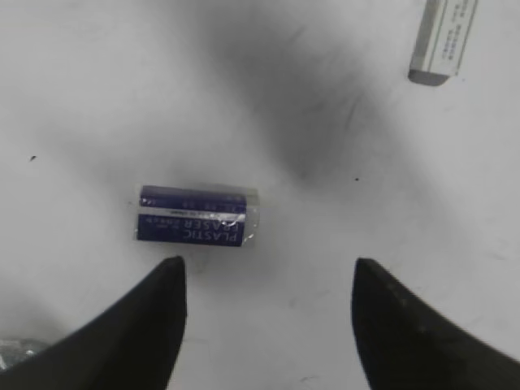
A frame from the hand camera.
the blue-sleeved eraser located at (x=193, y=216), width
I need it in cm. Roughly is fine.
2 cm.

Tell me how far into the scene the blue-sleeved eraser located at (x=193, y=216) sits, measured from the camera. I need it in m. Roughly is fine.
0.16 m.

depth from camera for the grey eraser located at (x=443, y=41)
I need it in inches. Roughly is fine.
6 in.

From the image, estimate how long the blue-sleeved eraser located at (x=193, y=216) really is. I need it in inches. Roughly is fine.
2 in.

